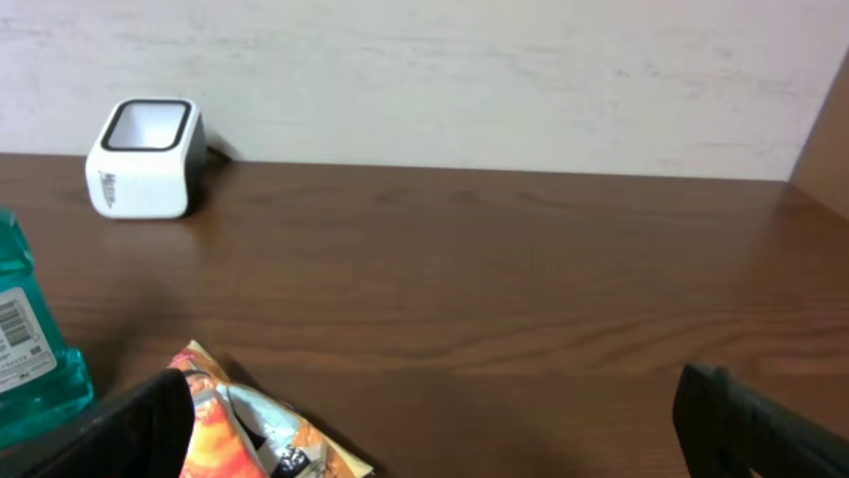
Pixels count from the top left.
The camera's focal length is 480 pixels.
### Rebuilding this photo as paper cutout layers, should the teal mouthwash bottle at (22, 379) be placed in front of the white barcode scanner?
Yes.

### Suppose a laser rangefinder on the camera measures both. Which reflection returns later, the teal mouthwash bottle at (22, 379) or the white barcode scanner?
The white barcode scanner.

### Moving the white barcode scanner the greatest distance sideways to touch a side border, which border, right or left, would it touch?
Right.

